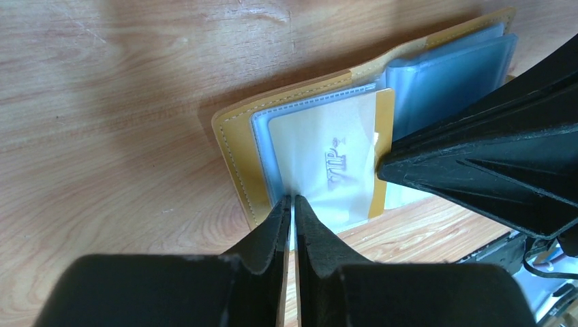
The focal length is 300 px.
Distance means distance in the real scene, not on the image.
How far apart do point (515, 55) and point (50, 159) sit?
0.798ft

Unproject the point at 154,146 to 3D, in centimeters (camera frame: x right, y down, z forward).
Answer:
(-5.3, -0.8, 11.1)

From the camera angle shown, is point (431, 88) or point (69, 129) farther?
point (431, 88)

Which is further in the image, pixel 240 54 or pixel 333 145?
pixel 333 145

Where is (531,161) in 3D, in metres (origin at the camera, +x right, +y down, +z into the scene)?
(0.096, -0.002, 0.118)

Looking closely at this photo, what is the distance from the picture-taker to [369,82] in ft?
0.427

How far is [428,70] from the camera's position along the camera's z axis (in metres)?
0.133

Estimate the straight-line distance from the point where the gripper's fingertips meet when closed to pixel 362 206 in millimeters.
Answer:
42

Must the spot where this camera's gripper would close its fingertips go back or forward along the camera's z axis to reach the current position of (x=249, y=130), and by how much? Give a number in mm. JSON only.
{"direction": "back", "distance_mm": 31}

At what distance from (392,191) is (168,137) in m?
0.123

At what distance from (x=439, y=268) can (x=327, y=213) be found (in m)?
0.128

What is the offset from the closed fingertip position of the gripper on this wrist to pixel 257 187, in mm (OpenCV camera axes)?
(-15, -8, -15)

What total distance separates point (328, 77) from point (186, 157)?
6.7 centimetres

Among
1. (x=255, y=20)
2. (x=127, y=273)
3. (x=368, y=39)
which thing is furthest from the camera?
(x=368, y=39)

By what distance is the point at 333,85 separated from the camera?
12.3 cm

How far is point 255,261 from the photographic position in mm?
70

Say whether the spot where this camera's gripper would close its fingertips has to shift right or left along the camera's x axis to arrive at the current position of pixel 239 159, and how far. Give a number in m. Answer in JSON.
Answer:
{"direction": "left", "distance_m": 0.021}

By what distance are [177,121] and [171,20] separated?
0.114 feet

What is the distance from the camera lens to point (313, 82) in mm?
119

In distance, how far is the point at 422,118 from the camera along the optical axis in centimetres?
14.8

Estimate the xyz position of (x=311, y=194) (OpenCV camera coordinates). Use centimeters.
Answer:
(0.9, 1.4, 14.7)

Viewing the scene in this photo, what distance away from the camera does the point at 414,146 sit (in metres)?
0.136

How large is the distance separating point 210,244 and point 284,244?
0.077 metres

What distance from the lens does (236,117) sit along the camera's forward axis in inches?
4.46

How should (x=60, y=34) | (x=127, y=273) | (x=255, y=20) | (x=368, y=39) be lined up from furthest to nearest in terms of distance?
(x=368, y=39) → (x=255, y=20) → (x=60, y=34) → (x=127, y=273)

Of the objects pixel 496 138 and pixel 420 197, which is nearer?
pixel 496 138

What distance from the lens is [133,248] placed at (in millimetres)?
130
